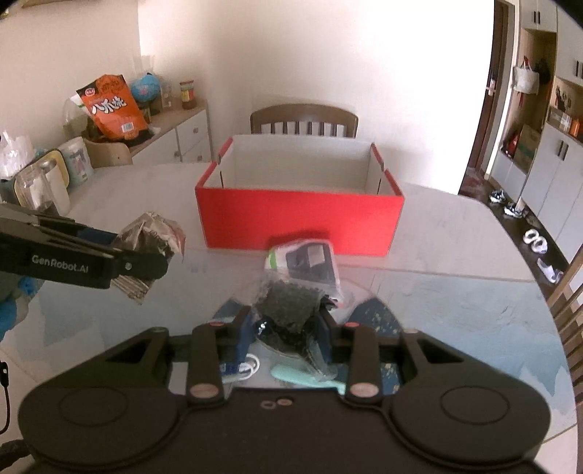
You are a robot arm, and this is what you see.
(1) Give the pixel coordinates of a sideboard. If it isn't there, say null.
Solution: (175, 124)
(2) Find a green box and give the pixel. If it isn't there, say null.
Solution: null
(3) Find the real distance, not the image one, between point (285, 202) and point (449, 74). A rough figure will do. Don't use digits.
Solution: one thousand one hundred sixteen millimetres
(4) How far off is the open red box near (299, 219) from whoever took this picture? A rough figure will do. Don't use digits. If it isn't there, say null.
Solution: three hundred sixty-three millimetres
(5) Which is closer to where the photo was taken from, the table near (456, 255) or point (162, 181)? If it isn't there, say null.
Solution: the table near (456, 255)
